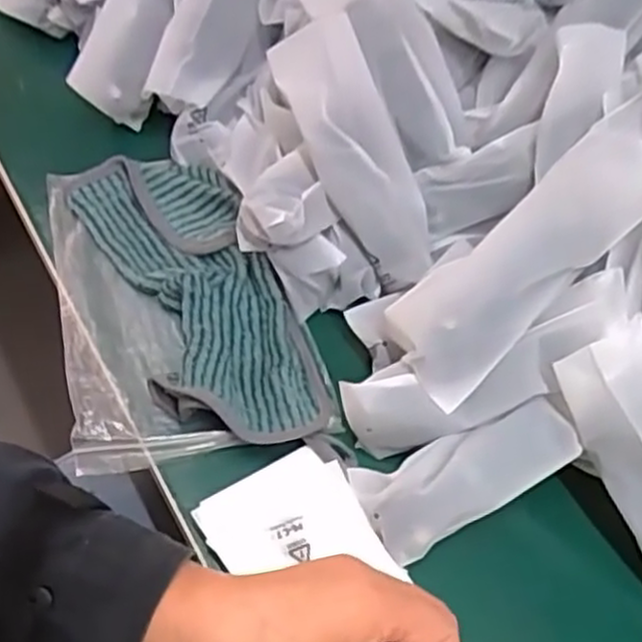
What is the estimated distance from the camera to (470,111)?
477 mm

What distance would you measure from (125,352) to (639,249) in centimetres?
27.4

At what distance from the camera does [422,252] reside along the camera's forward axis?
44.6cm

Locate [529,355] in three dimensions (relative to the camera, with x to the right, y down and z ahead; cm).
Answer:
(10.1, 2.0, 39.2)

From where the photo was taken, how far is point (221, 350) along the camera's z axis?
416mm

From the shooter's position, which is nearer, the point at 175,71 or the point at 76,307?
the point at 76,307

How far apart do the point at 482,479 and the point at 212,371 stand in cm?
15.0

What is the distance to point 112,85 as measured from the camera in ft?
1.68

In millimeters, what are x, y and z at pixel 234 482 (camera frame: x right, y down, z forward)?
(-46, 85, 387)

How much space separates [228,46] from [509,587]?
0.37 meters

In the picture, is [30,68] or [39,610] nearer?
[39,610]

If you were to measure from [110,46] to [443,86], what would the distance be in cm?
21.1

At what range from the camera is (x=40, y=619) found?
0.942 feet

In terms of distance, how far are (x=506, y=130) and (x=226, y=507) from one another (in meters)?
0.26

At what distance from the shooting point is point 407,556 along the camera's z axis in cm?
36.8

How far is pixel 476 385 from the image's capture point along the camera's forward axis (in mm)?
392

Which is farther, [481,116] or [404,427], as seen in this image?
[481,116]

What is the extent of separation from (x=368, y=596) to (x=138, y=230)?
286mm

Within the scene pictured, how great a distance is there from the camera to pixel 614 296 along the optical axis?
40.0 cm

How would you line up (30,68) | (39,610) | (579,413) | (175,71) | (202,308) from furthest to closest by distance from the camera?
(30,68) → (175,71) → (202,308) → (579,413) → (39,610)

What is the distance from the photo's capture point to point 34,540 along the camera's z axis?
0.950 ft

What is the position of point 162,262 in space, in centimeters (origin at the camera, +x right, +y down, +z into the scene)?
(-9.7, -3.3, 46.8)

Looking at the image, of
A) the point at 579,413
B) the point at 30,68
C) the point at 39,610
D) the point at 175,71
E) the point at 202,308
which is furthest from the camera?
the point at 30,68
